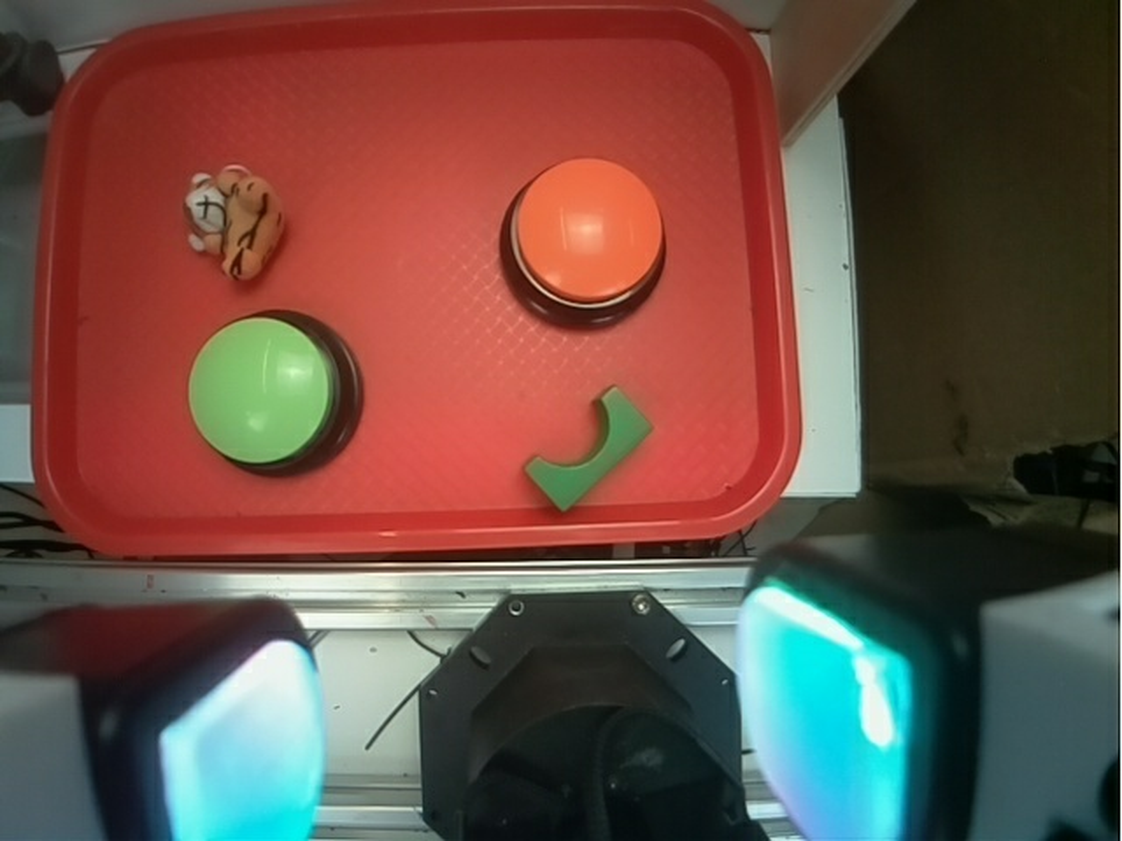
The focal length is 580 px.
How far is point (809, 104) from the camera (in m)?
0.299
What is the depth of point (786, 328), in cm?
30.8
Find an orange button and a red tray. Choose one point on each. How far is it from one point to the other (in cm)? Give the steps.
Orange button: at (588, 233), depth ~ 28.2 cm
Red tray: at (421, 88), depth ~ 31.4 cm
Difference across the image ~ 12.9 cm
Depth difference = 31.4 - 28.2 = 3.2 cm
Total distance = sqrt(difference across the image**2 + depth difference**2) = sqrt(12.9**2 + 3.2**2) = 13.3 cm
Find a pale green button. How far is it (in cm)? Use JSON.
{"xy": [267, 389], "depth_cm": 27.2}
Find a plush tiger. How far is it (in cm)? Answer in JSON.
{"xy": [237, 218], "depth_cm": 28.1}
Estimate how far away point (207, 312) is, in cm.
30.4
